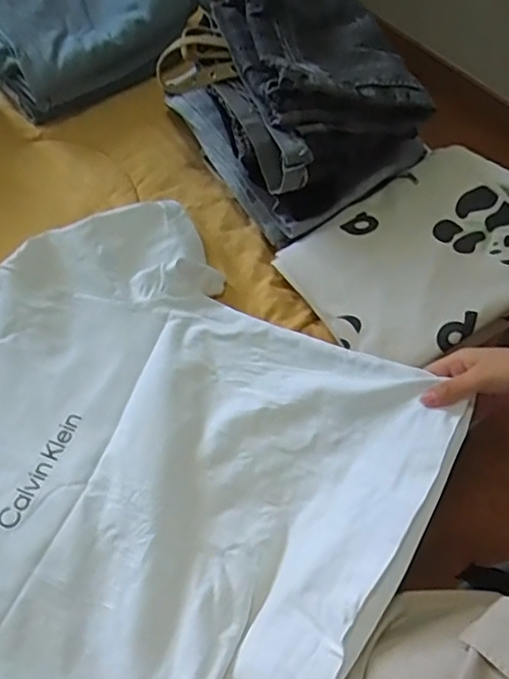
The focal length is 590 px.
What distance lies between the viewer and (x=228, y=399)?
1.976ft

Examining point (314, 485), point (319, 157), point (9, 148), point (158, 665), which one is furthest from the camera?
point (9, 148)

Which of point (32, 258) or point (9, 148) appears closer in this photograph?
point (32, 258)

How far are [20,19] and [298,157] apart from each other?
43.0cm

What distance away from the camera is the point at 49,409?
0.590 metres

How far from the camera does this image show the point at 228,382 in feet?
1.992

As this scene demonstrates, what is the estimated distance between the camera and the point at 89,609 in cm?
50.6

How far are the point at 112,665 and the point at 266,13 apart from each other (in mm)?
647

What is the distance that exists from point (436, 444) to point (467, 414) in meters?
0.044

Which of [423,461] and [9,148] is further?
[9,148]

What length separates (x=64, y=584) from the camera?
20.03 inches

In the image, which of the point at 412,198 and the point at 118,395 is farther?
the point at 412,198

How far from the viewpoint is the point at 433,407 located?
514mm

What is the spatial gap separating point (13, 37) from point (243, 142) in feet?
1.129

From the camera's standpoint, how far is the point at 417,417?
1.707 ft

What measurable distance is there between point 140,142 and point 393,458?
20.57 inches

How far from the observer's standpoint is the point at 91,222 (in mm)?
668

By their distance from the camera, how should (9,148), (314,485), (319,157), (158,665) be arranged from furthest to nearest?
1. (9,148)
2. (319,157)
3. (314,485)
4. (158,665)

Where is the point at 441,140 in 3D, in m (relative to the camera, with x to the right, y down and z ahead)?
(0.524, -0.556, 1.668)

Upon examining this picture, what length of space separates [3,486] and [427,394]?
0.401m

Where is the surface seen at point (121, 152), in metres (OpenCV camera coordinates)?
(-0.170, -0.241, 0.771)

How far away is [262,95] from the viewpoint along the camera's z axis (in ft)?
1.986

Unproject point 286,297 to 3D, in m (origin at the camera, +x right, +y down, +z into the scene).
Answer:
(0.037, -0.047, 0.671)
